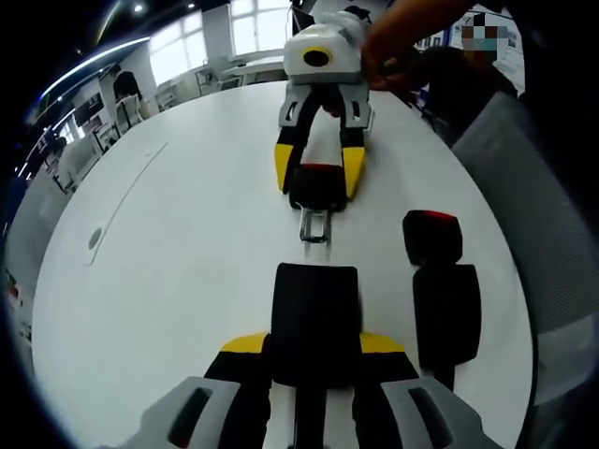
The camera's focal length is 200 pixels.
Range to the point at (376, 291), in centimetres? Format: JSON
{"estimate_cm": 14.2}
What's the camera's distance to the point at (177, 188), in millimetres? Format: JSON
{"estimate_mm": 217}
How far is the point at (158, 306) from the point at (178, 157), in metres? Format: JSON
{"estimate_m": 0.256}
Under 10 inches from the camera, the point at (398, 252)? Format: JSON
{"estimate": true}
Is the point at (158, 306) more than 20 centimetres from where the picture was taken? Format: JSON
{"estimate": false}
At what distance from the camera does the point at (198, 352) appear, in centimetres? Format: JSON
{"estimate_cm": 11.6}
